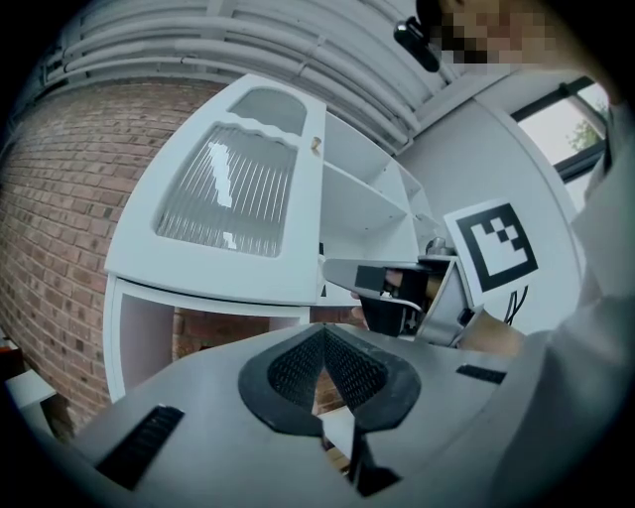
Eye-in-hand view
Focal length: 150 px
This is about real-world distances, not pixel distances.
As the crow flies, the point at x=328, y=363 to the point at x=248, y=222 is 19.6 centimetres.
Measured from the camera, the point at x=356, y=175 is 70.1 centimetres away.
From where the picture was taken, the point at x=444, y=338 is about 7.5 centimetres away.
The depth of the point at x=229, y=168 is 20.4 centimetres.
The straight-line distance between the point at x=214, y=158 and the point at x=356, y=175 is 66.6 centimetres.
In this photo, of the point at x=214, y=158 and the point at x=328, y=363, the one closer to the camera is the point at x=328, y=363.
